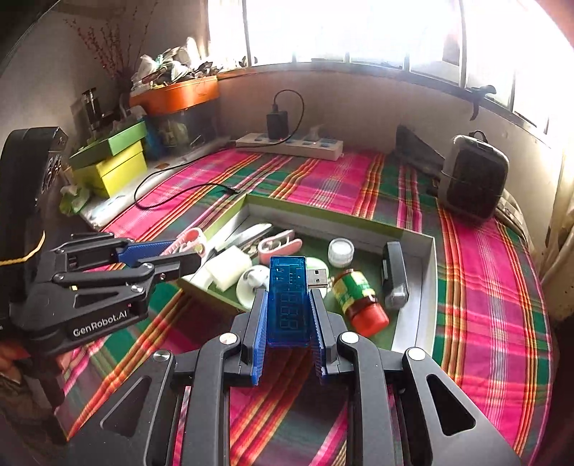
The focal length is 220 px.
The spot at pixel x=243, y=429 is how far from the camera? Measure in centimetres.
12.0 centimetres
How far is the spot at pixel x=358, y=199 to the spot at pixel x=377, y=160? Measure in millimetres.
193 millimetres
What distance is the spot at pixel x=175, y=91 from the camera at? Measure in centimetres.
41.2 centimetres
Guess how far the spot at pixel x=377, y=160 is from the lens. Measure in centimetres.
44.4 centimetres
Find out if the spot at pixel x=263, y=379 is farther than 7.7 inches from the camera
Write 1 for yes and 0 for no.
0
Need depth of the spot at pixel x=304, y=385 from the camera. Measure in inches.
5.8 inches
